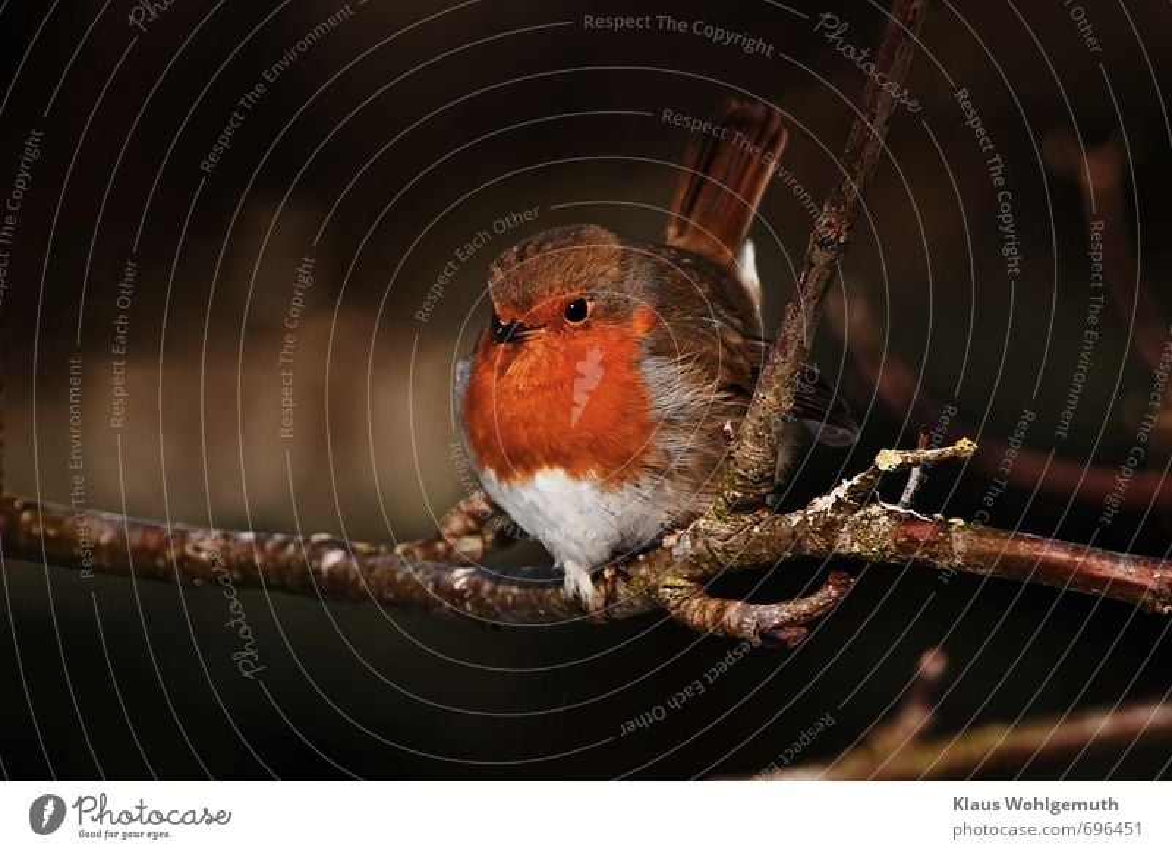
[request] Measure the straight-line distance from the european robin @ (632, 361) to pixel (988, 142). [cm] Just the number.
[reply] 10.6
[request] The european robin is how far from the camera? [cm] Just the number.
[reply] 44.8
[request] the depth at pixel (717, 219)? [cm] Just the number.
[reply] 47.7
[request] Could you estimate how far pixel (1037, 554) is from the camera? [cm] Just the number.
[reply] 40.8
